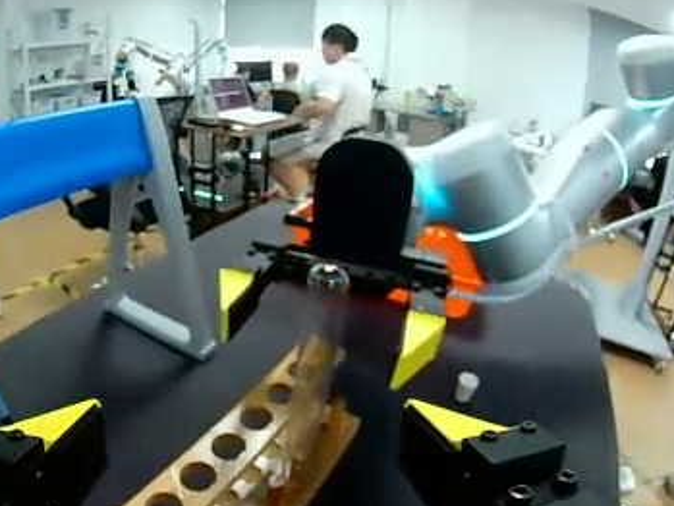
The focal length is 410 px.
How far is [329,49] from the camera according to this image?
2420 millimetres

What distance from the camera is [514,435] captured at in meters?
0.071

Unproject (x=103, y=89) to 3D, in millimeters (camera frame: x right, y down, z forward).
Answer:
(-2716, -2017, 4077)

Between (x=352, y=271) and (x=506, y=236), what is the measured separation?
208mm

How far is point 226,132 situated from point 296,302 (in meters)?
1.590

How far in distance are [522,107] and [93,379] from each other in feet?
17.290

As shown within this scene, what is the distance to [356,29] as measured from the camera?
4.944m

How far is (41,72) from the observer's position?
10.800ft

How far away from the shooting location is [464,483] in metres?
0.069

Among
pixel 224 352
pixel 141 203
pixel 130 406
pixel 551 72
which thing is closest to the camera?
pixel 130 406

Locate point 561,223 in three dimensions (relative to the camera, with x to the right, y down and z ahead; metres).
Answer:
(0.248, -0.032, 0.402)

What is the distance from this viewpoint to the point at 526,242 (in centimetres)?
40.1

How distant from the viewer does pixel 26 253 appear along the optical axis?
1975 mm

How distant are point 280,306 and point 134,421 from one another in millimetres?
256

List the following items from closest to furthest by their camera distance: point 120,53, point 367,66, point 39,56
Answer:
point 120,53
point 39,56
point 367,66

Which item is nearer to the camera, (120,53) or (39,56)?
(120,53)

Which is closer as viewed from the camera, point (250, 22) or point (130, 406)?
point (130, 406)

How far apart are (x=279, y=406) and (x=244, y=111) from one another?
2.314m

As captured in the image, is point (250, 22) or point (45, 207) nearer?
point (45, 207)

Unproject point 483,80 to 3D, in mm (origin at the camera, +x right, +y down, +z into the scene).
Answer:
(1901, -2089, 4555)

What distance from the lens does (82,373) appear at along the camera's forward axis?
14.02 inches

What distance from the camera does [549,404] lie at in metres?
0.418

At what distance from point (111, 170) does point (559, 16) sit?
17.897ft
